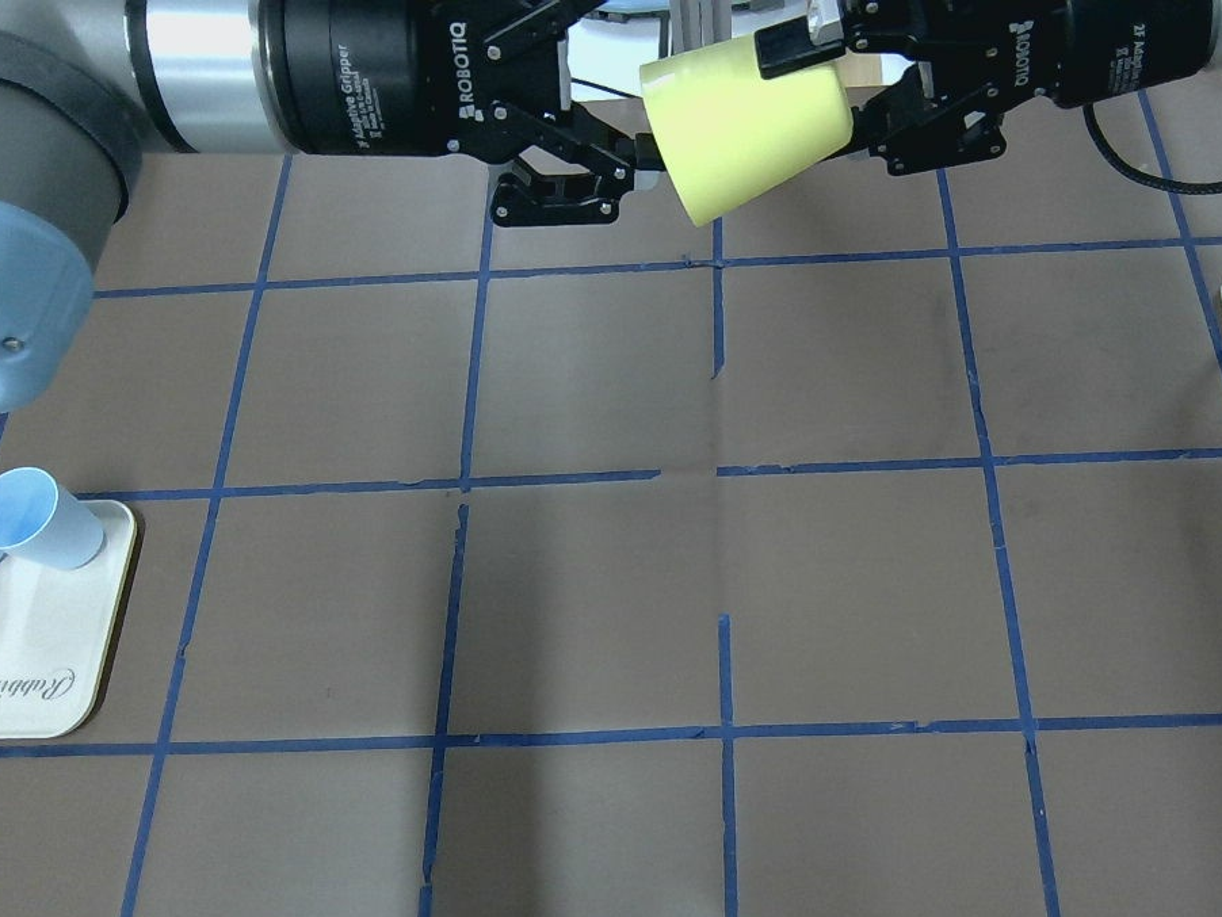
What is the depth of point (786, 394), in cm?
91.3
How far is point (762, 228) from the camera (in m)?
0.996
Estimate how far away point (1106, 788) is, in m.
0.747
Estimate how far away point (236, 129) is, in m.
0.376
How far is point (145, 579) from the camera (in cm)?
87.1
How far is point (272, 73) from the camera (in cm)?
36.4
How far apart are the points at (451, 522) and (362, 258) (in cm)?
33.4
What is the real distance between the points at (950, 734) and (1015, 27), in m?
0.549
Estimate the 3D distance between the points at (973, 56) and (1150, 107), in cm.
77.6
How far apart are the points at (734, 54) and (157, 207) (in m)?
0.896
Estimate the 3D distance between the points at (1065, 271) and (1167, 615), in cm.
35.8
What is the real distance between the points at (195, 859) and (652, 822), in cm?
37.2
